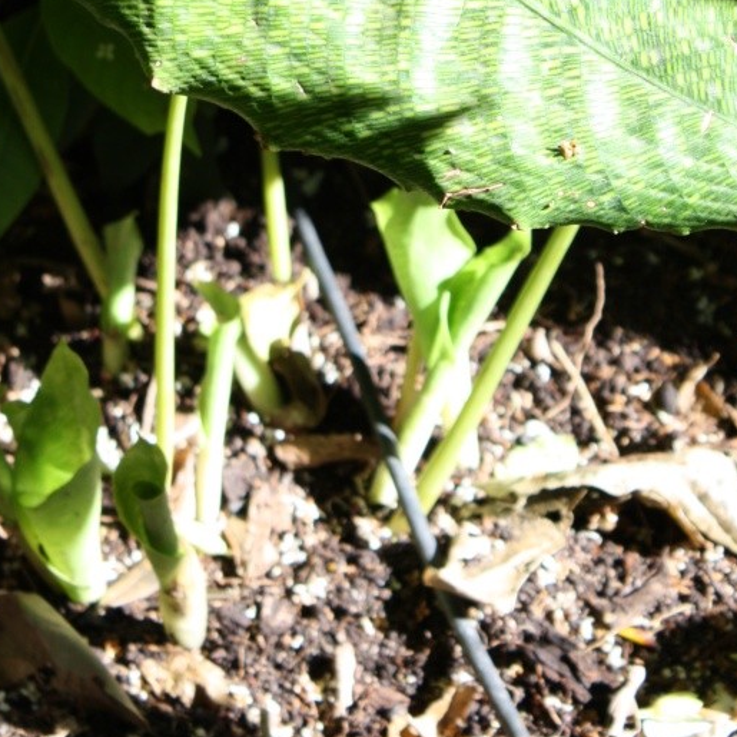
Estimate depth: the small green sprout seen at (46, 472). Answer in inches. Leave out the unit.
20.9
